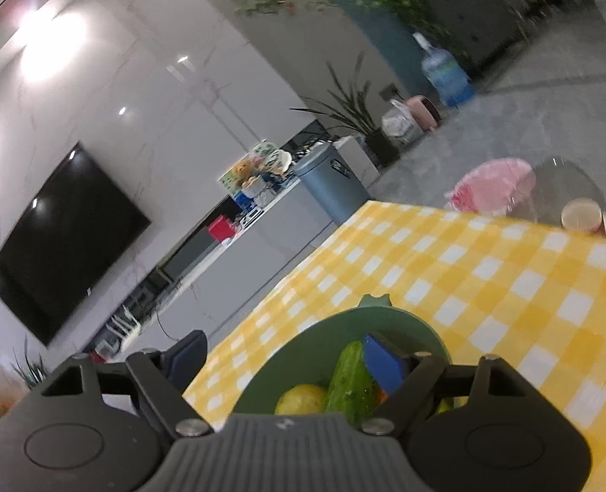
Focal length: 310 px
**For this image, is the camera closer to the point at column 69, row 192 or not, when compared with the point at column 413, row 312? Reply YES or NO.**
NO

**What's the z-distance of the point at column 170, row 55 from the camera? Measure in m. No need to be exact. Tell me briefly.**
Maybe 1.5 m.

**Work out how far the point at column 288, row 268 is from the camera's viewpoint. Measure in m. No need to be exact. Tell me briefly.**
1.7 m.

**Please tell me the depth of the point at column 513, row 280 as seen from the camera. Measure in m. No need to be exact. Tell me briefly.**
Roughly 0.2 m.

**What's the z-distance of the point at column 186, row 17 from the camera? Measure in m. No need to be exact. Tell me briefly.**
About 1.5 m from the camera.

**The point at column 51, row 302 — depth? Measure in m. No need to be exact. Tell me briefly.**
Close to 1.5 m.

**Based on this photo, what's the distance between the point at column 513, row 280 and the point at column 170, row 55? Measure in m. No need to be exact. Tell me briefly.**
roughly 2.0 m

